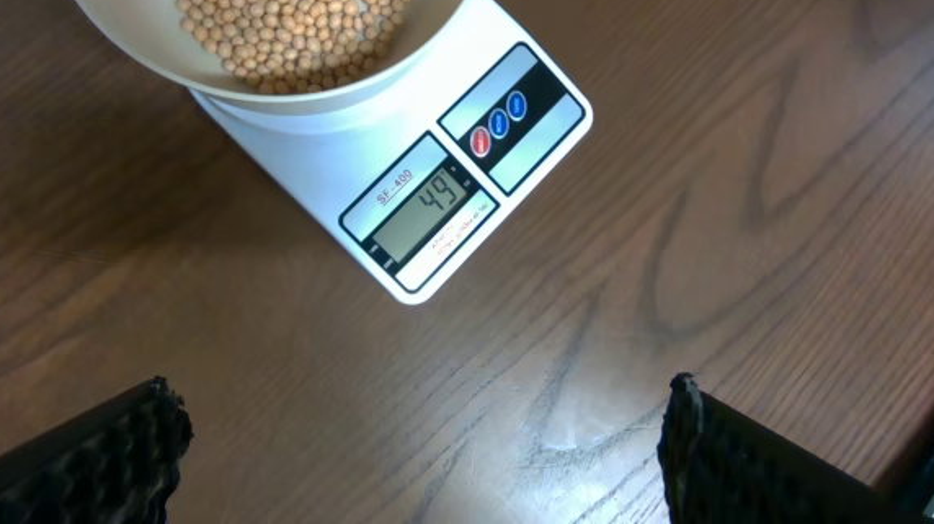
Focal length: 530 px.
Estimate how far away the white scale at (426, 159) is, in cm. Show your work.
Physical size ≈ 14.9 cm
Edges: (302, 203), (498, 7)
Apparent size = √((498 − 302)² + (203 − 7)²) = 277 px
Depth = focal length × physical size ÷ apparent size = 530 × 14.9 ÷ 277 = 28.5 cm
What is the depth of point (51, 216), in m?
0.272
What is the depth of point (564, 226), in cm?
30.0
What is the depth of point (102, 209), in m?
0.275
